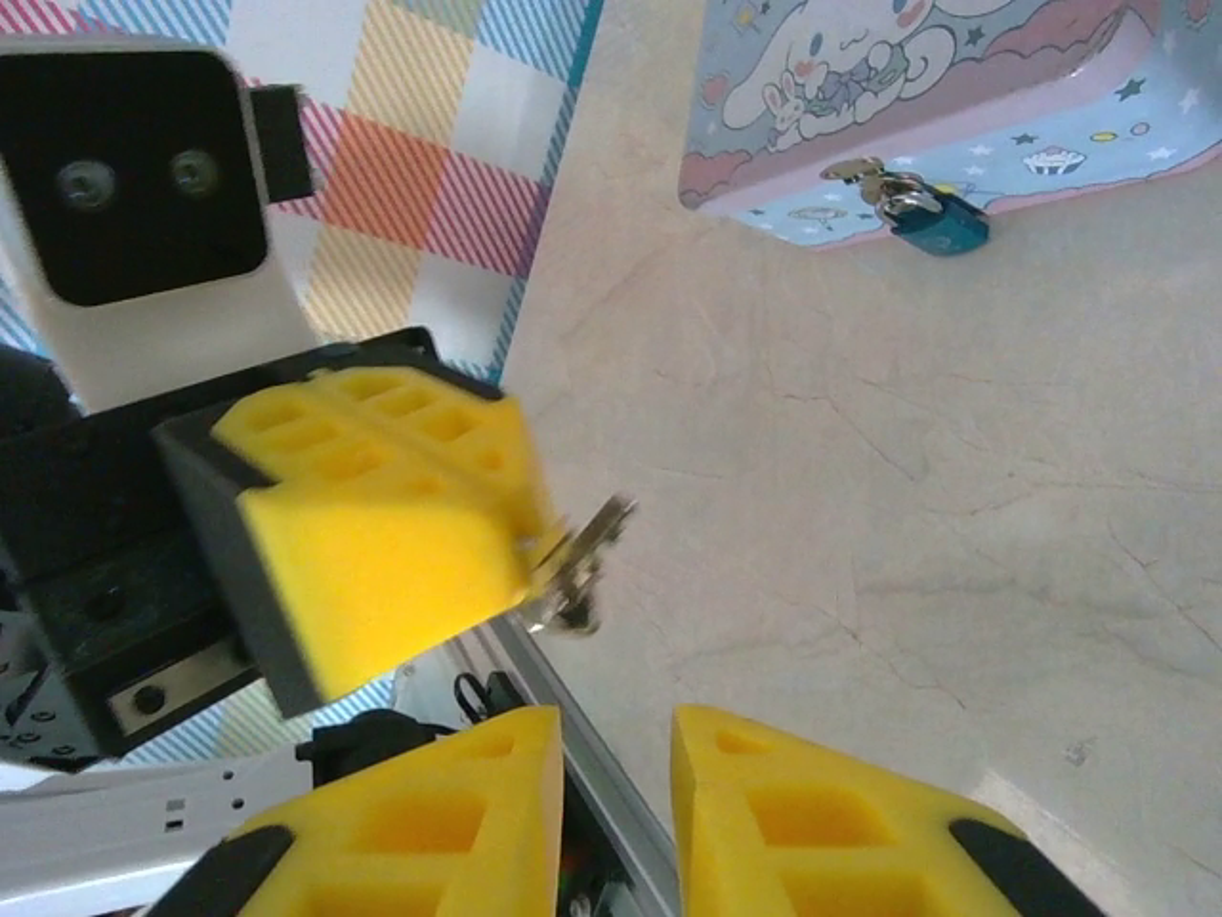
Q: Starting at the key at (x=581, y=558) in the picture, which direction, left or right, leads horizontally to the dark-blue padlock?
[A] left
[B] right
A: [B] right
Q: Suppose we store range-from-camera for the key at (x=581, y=558) and the dark-blue padlock. Which gets the minimum of the two ranges, the dark-blue padlock or the key at (x=581, y=558)?
[A] the dark-blue padlock
[B] the key
A: [B] the key
Q: Which direction would be a mistaken instruction for sliding from the dark-blue padlock over to the key at (x=581, y=558) in this image, right or left?
[A] left
[B] right
A: [B] right
Q: Is a right pan the correct fix for the pale-blue tin at (x=917, y=94) being off-centre?
[A] no
[B] yes
A: [B] yes
